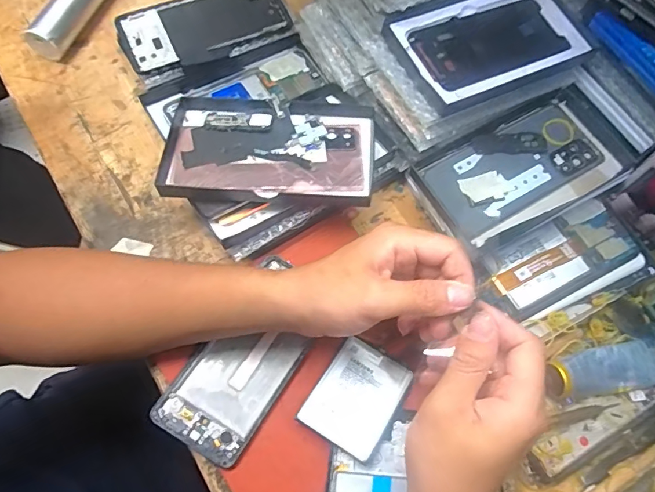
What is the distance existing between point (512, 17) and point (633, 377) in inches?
13.05

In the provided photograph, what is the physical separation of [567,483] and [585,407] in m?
0.062

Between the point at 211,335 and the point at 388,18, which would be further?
the point at 388,18

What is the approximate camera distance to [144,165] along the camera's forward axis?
1.457 feet

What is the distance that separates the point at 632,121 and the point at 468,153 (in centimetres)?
16.8

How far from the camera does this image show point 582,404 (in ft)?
1.210

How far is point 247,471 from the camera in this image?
13.35 inches

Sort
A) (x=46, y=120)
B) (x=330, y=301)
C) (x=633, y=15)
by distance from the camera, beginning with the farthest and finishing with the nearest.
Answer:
(x=46, y=120), (x=633, y=15), (x=330, y=301)

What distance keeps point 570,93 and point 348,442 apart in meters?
0.409

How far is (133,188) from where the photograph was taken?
43.5 centimetres

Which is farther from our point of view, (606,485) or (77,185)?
(77,185)

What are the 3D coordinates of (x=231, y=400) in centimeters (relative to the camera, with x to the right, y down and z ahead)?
(-7.5, 12.1, 35.7)

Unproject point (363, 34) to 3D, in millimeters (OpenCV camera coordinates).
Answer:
(32, -186, 418)

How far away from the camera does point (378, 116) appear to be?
0.430 m

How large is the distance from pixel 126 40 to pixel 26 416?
408 millimetres

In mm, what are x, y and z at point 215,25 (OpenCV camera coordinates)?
(-115, -227, 497)

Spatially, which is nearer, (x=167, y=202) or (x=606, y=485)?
(x=606, y=485)

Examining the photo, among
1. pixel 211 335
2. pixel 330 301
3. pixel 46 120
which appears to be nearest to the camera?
pixel 330 301

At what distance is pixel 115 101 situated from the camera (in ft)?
1.550

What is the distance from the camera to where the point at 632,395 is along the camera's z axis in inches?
14.70

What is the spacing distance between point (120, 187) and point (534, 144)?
373 mm

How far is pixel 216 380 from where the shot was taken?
0.363 metres

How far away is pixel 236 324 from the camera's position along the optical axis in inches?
12.70
